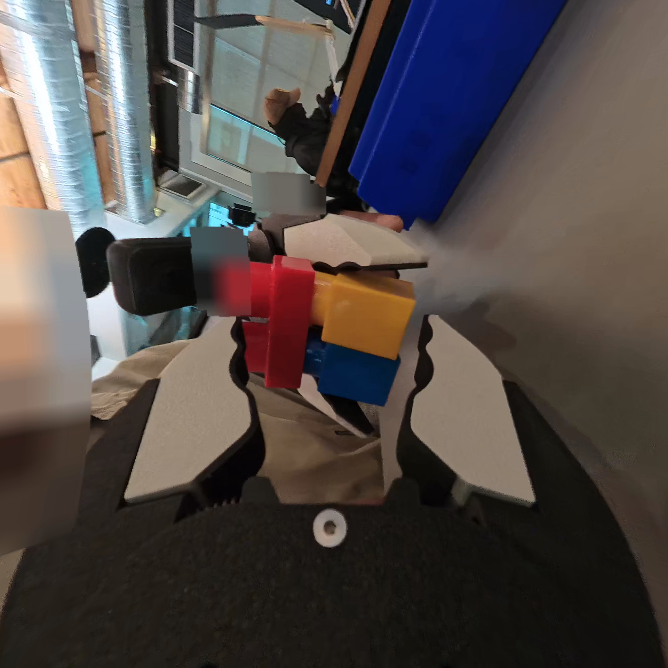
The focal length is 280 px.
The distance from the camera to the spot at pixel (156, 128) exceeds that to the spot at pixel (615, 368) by 381.8 cm.
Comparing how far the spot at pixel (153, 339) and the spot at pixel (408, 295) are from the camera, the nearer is the spot at pixel (408, 295).
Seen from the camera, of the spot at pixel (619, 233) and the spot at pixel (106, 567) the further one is the spot at pixel (619, 233).
